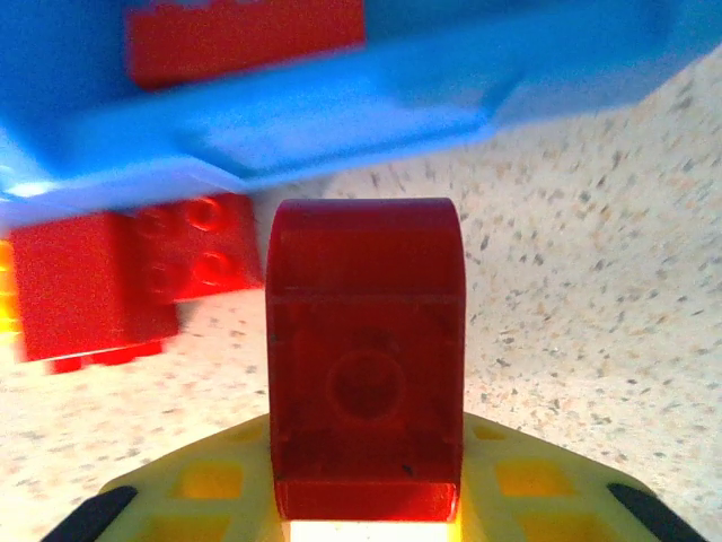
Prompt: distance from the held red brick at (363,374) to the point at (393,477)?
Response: 1.8 centimeters

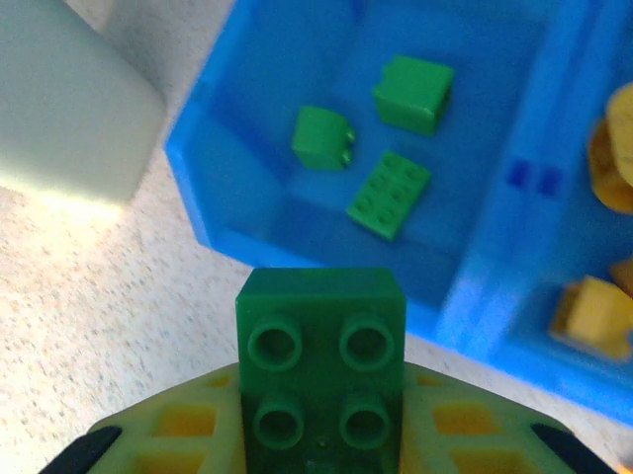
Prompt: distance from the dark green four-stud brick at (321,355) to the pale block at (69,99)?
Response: 27.1 centimeters

